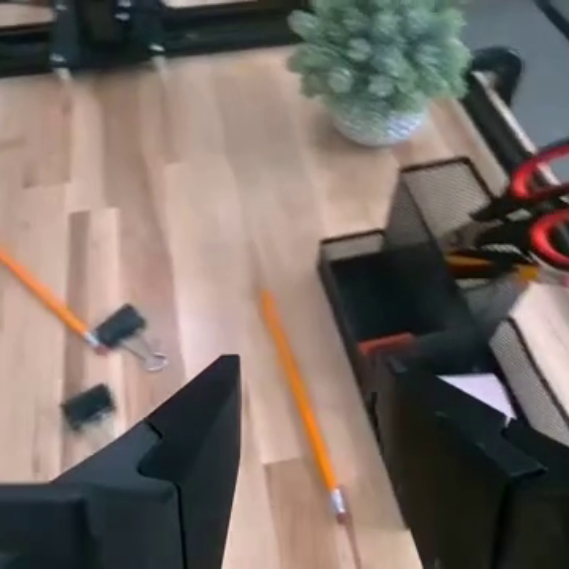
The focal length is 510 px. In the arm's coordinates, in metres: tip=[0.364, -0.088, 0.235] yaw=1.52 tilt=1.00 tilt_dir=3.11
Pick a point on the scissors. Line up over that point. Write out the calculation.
Scissors: pixel (498, 226)
Spot straight below the gripper: (296, 558)
Gap right in the picture ≈ 0.124 m
Gap up in the picture ≈ 0.163 m
Picture right, in the arm's axes = (cos(yaw), sin(yaw)) = (cos(1.52), sin(1.52)) = (0.051, 0.999)
Picture up, in the arm's axes = (-sin(yaw), cos(yaw)) = (-0.999, 0.051)
Move = gap right × picture right + gap up × picture up = 0.124 × (0.051, 0.999) + 0.163 × (-0.999, 0.051) = (-0.157, 0.132) m
Target = tip + move = (0.364, -0.088) + (-0.157, 0.132) = (0.207, 0.044) m
Length of the move = √((-0.157)² + 0.132²) = 0.205 m
Lined up to begin with (within 0.02 m)? 0.205 ≥ 0.02, so no
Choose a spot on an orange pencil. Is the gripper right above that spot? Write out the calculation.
Orange pencil: pixel (286, 361)
Spot straight below the gripper: (296, 558)
Gap right in the picture ≈ -0.004 m
Gap up in the picture ≈ 0.128 m
Picture right, in the arm's axes = (cos(yaw), sin(yaw)) = (cos(1.52), sin(1.52)) = (0.051, 0.999)
Picture up, in the arm's axes = (-sin(yaw), cos(yaw)) = (-0.999, 0.051)
Move = gap right × picture right + gap up × picture up = -0.004 × (0.051, 0.999) + 0.128 × (-0.999, 0.051) = (-0.128, 0.003) m
Target = tip + move = (0.364, -0.088) + (-0.128, 0.003) = (0.236, -0.085) m
Length of the move = √((-0.128)² + 0.003²) = 0.128 m
Lined up (within 0.02 m)? 0.128 ≥ 0.02, so no
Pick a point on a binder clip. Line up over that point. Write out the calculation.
Binder clip: pixel (119, 331)
Spot straight below the gripper: (296, 558)
Gap right in the picture ≈ -0.129 m
Gap up in the picture ≈ 0.150 m
Picture right, in the arm's axes = (cos(yaw), sin(yaw)) = (cos(1.52), sin(1.52)) = (0.051, 0.999)
Picture up, in the arm's axes = (-sin(yaw), cos(yaw)) = (-0.999, 0.051)
Move = gap right × picture right + gap up × picture up = -0.129 × (0.051, 0.999) + 0.150 × (-0.999, 0.051) = (-0.156, -0.121) m
Target = tip + move = (0.364, -0.088) + (-0.156, -0.121) = (0.208, -0.209) m
Length of the move = √((-0.156)² + (-0.121)²) = 0.197 m
Lined up to begin with (within 0.02 m)? 0.197 ≥ 0.02, so no
